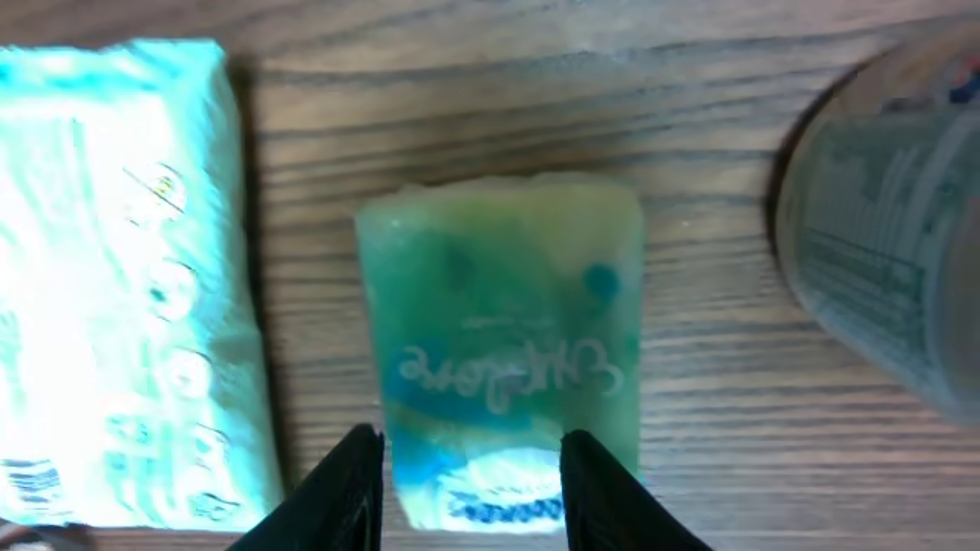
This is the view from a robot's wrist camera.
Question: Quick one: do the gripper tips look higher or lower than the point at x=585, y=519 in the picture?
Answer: higher

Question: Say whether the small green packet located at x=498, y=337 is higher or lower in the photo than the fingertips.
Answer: higher

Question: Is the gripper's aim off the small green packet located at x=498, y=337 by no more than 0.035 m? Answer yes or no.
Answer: yes

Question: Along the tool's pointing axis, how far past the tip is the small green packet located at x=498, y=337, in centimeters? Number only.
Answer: 0.6

